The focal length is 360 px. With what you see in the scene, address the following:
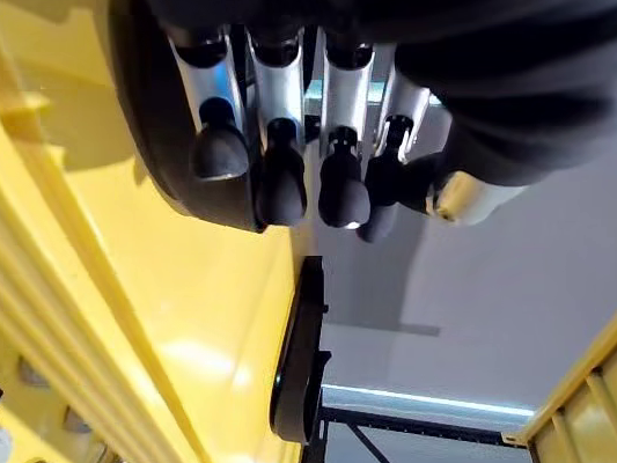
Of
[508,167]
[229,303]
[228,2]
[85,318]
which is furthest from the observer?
[229,303]

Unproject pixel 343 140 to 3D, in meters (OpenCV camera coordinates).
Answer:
(0.012, -0.032, 0.129)

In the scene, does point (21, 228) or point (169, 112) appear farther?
point (169, 112)

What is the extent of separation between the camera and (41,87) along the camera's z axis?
0.104 metres

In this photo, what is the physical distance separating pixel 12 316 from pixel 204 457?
0.165m

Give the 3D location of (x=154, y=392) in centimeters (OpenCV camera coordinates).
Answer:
(-7.7, 8.1, 18.0)

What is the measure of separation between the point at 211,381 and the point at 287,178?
7.23 inches

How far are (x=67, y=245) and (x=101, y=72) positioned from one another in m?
0.060

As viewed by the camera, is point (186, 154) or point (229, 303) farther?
point (229, 303)

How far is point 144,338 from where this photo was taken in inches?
6.44

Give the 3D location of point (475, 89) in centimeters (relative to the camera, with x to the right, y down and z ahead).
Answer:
(2.6, -2.2, 5.7)

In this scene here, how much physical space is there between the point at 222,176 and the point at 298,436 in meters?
0.417

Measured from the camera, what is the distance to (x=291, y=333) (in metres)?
0.475

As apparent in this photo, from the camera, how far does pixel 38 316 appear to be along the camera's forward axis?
13.2cm

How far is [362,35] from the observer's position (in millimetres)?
61

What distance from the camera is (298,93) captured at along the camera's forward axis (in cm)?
12.1

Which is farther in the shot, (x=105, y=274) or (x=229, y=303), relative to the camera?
(x=229, y=303)

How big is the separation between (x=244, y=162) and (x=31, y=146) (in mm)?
59

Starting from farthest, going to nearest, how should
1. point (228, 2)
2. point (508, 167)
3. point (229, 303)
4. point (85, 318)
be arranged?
point (229, 303), point (85, 318), point (508, 167), point (228, 2)

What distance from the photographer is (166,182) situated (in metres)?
0.164

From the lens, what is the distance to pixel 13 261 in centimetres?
11.4

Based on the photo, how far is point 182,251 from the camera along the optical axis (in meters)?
0.190

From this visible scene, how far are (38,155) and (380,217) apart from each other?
0.110 meters
